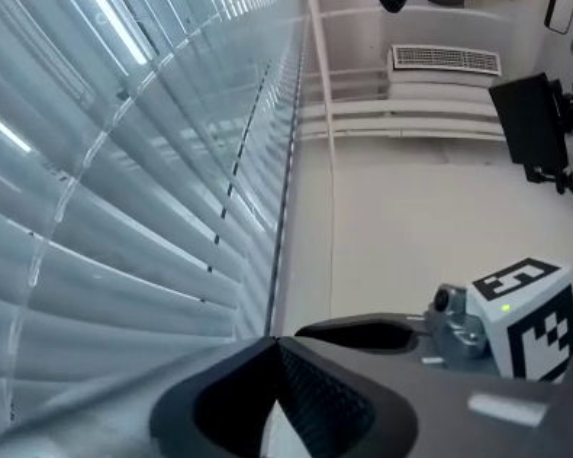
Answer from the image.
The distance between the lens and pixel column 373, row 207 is 1.79 meters.
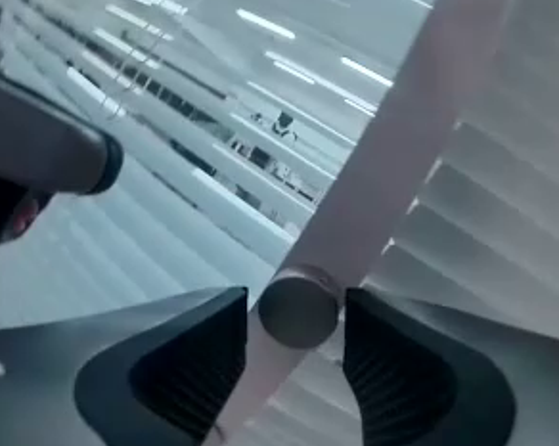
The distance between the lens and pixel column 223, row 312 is 0.09 meters.
